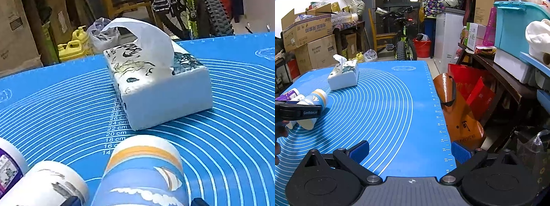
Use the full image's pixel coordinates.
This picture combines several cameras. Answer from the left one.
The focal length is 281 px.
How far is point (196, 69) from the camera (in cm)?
25.7
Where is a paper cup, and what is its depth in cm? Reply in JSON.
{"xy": [141, 203], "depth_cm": 11.2}
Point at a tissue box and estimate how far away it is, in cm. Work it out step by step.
Location: (159, 83)
Endpoints: (142, 21), (174, 119)
Apparent size = sqrt((174 - 142)^2 + (119 - 21)^2) = 103 px
Physical size ≈ 10.2 cm
Distance = focal length * physical size / apparent size = 281 * 10.2 / 103 = 27.8 cm
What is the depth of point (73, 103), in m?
0.358
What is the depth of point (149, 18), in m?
2.278
